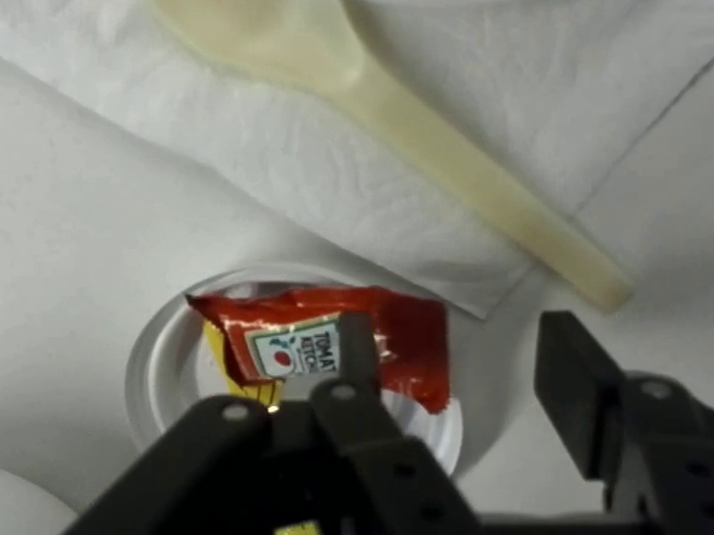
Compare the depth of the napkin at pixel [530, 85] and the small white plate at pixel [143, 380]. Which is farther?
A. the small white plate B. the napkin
A

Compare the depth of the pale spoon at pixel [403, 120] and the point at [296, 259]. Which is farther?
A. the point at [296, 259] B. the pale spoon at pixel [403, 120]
A

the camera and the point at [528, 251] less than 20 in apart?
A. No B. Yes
B

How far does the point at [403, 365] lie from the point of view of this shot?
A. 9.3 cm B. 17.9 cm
B

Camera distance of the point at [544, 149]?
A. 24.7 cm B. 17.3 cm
B

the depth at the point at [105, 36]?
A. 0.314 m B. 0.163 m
B

